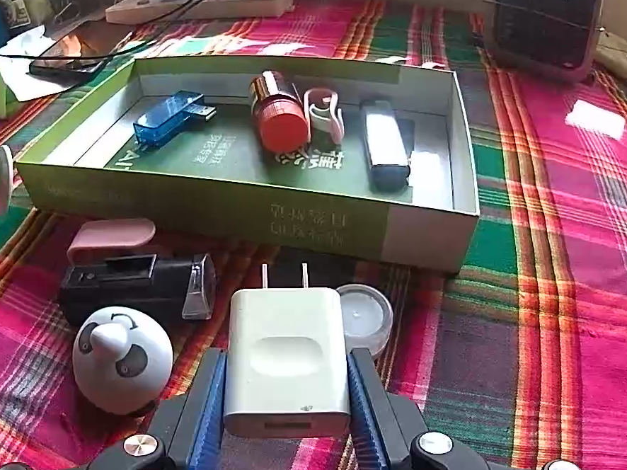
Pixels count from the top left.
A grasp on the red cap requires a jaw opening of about 2.9 cm.
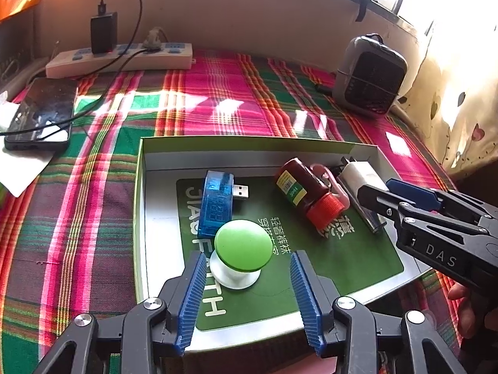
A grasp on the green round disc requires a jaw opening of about 3.3 cm.
